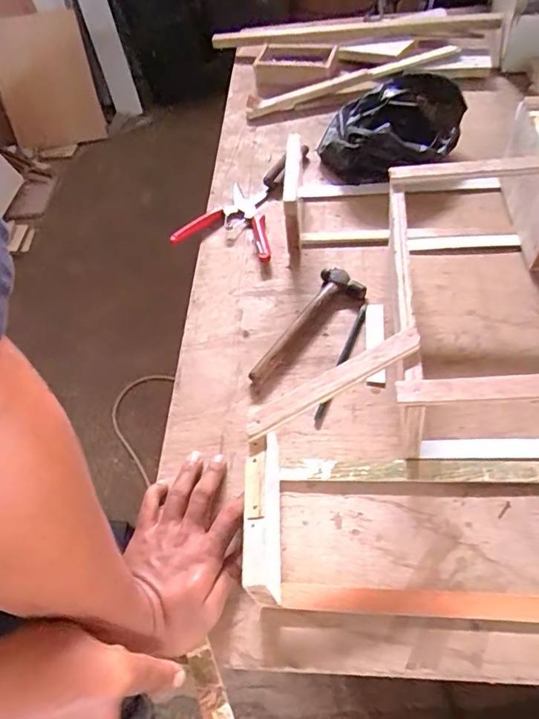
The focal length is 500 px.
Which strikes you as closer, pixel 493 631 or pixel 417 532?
pixel 493 631

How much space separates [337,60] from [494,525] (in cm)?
80.9

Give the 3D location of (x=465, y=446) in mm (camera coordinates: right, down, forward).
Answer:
(192, 85, 486)

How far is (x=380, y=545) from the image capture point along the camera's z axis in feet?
1.47

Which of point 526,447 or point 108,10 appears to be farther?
point 108,10

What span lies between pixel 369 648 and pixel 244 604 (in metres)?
0.11

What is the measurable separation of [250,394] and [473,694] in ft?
2.48

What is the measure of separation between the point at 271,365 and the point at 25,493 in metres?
0.34

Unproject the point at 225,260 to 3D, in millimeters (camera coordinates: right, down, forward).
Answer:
(-60, -134, 670)

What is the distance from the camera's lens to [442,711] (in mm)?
897

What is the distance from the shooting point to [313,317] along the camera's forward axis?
0.59 m

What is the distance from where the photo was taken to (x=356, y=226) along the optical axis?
26.50 inches

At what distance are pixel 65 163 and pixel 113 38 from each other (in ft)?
1.72

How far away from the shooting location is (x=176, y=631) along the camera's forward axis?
15.65 inches

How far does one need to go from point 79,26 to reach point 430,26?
5.139ft

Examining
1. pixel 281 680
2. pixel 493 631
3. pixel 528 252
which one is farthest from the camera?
pixel 281 680

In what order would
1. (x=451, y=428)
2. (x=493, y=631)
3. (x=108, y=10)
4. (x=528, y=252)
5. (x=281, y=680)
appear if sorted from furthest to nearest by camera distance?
1. (x=108, y=10)
2. (x=281, y=680)
3. (x=528, y=252)
4. (x=451, y=428)
5. (x=493, y=631)

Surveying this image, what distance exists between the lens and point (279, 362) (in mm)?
560

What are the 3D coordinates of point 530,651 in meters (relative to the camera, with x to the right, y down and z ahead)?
(0.205, 0.229, 0.390)

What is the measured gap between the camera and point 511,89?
2.592 ft

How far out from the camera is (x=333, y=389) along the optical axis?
0.42 m

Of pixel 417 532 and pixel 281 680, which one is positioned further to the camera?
pixel 281 680

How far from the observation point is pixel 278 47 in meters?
0.90
